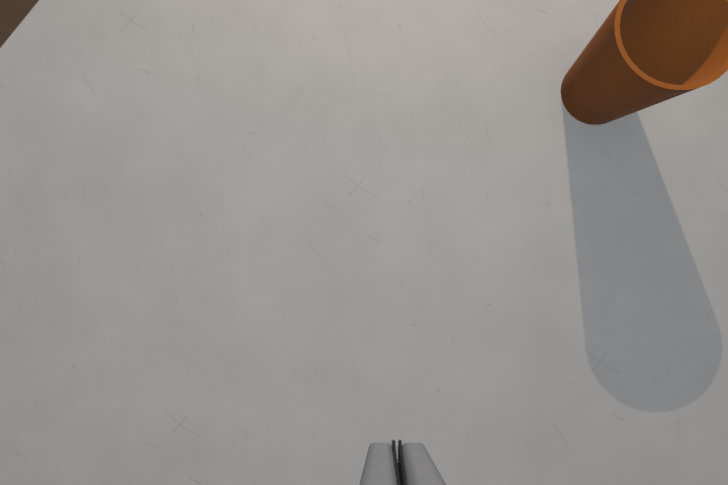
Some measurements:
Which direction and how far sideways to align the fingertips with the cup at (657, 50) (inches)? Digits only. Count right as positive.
7.6
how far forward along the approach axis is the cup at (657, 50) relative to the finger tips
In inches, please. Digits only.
11.4
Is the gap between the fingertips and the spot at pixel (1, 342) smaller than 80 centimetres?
yes
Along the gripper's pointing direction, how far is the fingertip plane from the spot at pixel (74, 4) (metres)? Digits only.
0.345
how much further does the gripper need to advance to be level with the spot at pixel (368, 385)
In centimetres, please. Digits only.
22.5
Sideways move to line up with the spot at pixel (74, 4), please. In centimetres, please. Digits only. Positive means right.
-21.8
